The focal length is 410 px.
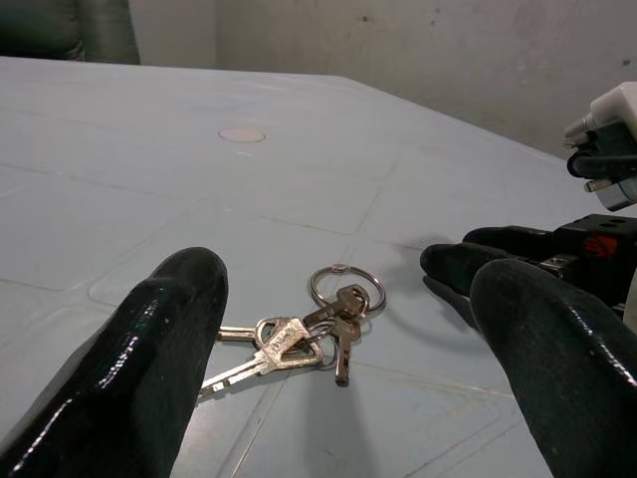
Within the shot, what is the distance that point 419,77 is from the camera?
2.860 feet

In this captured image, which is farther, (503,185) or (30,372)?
(503,185)

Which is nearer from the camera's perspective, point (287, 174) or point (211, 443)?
point (211, 443)

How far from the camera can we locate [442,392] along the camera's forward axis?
179 mm

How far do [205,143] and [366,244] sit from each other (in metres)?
0.214

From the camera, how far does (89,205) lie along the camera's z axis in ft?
0.875

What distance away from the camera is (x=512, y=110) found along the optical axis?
809 mm

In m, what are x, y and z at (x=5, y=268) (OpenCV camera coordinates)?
(-0.161, 0.016, 0.204)

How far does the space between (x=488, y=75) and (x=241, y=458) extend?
2.845 ft

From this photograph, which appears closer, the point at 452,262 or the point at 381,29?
the point at 452,262

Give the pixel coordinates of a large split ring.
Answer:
(381, 282)

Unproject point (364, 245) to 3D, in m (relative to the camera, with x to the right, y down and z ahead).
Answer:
(0.028, 0.006, 0.274)

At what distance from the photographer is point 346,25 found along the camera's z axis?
968 millimetres

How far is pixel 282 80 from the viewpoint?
755 mm

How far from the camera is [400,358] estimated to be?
19.2 centimetres

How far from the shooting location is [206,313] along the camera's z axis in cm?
8.7

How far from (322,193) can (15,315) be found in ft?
0.723

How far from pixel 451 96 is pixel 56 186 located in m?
0.773
